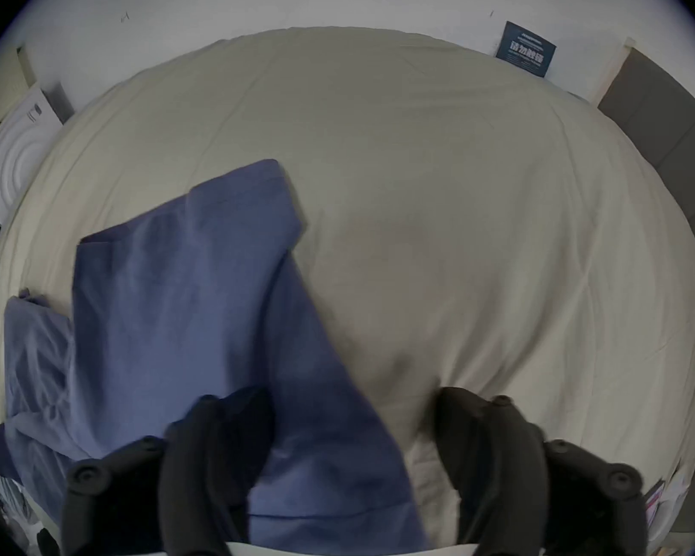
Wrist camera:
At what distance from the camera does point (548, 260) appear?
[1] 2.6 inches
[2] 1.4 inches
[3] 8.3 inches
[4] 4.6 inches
[4] 4.6 inches
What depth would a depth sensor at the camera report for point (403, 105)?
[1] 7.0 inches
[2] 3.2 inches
[1] 7.0 inches
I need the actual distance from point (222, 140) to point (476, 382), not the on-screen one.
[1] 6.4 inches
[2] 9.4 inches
[2] 9.4 inches
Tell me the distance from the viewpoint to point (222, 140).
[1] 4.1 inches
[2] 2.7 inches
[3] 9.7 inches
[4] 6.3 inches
[4] 6.3 inches
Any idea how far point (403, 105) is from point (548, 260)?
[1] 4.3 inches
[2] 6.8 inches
[2] 6.8 inches
